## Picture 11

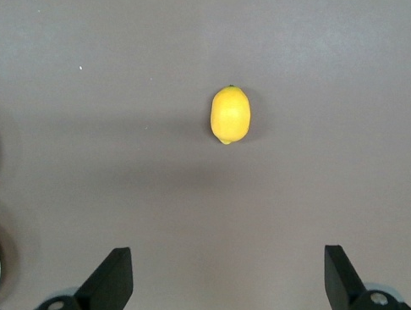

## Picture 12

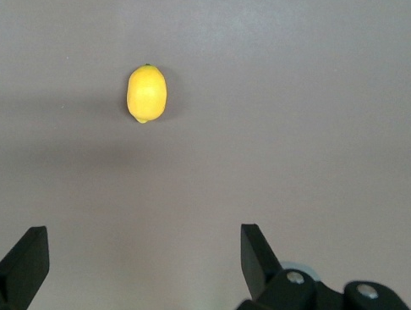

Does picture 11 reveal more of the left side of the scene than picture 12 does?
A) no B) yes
B
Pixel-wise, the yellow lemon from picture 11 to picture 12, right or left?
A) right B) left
B
